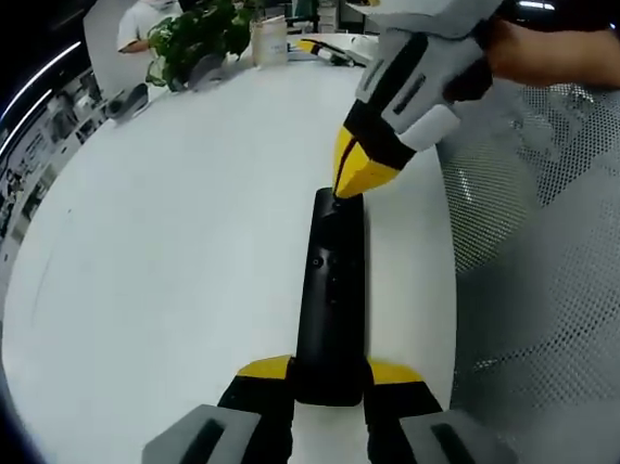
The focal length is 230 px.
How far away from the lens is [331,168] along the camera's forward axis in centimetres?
20.9

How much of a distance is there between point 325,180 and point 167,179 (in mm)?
187

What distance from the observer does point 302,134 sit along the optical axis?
0.248 m

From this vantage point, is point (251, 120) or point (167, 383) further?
point (251, 120)

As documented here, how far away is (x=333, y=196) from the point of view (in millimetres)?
161

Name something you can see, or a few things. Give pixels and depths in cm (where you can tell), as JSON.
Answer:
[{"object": "grey mesh chair seat", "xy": [558, 280]}, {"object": "white table", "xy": [167, 247], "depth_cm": 17.3}, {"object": "white container", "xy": [266, 41]}]

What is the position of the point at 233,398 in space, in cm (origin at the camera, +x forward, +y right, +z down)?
(6.3, -2.9, 5.9)

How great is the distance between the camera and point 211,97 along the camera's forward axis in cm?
38.3

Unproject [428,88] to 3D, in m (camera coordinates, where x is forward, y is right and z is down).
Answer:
(0.079, 0.052, -0.067)

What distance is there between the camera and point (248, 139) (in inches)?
10.00

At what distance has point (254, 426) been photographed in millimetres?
48

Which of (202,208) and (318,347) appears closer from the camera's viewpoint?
(318,347)

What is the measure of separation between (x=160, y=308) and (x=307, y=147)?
204 millimetres

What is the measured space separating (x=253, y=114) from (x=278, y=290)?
26.6cm

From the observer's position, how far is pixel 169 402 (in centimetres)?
10.1

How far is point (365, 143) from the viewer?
0.409 ft

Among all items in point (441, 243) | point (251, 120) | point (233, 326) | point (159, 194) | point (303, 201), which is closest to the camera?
point (233, 326)

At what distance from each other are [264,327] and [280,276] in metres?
0.036
